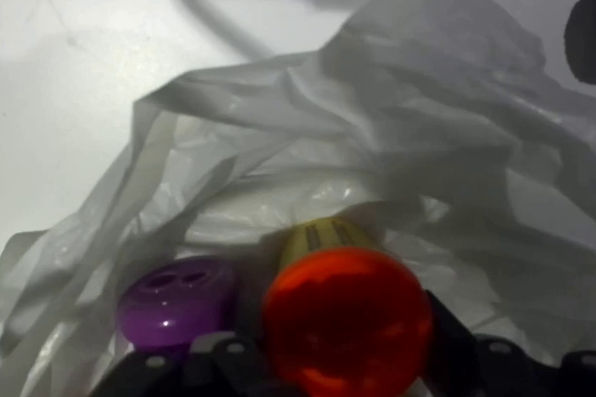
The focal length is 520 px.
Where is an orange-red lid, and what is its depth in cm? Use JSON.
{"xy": [344, 309], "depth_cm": 14.4}
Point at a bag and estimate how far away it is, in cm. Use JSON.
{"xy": [407, 131], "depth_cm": 12.2}
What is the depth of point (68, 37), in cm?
17.8
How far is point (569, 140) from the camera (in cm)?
11.1
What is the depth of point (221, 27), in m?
0.172
